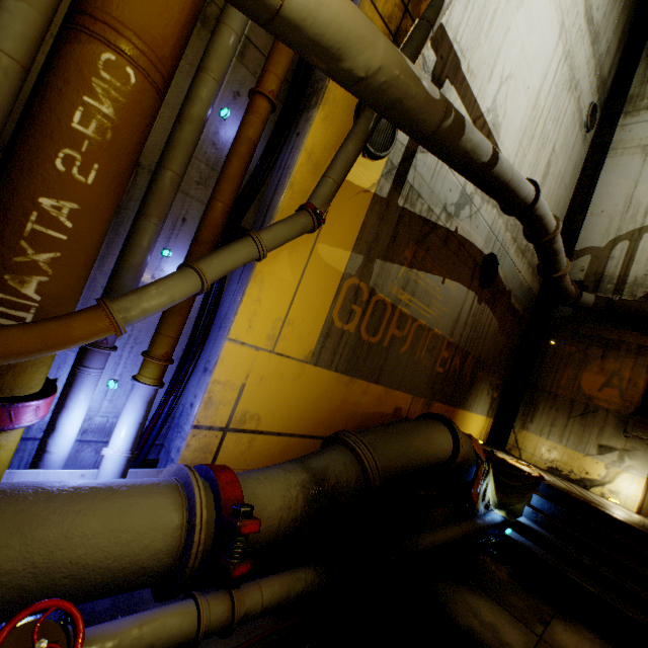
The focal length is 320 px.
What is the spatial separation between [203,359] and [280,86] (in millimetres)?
3223

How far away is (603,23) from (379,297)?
36.9 ft

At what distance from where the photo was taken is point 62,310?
257cm

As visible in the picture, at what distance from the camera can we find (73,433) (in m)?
2.98

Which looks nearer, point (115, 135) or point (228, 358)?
point (115, 135)

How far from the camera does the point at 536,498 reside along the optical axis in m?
6.66

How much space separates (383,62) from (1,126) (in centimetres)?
288

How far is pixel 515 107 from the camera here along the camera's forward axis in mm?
6875

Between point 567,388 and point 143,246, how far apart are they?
35.6ft

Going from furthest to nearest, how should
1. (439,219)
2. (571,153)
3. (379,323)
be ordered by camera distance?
(571,153)
(439,219)
(379,323)

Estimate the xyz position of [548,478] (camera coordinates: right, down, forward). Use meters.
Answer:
(5.33, 3.67, 7.70)

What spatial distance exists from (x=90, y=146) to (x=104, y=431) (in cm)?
279

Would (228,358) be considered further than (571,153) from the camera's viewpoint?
No

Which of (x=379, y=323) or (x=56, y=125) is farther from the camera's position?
(x=379, y=323)

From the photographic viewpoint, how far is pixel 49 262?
239 cm

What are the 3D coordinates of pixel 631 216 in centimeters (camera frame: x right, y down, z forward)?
(885, -311, 934)

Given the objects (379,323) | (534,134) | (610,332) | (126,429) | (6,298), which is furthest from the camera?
(610,332)

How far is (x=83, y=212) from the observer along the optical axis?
97.0 inches

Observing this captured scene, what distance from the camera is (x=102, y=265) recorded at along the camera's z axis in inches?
125

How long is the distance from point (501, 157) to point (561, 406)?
781 cm

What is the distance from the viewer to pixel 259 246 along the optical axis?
325 cm

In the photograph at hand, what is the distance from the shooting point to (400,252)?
5395mm

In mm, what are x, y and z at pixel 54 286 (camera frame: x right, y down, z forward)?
(-2041, -287, 2451)
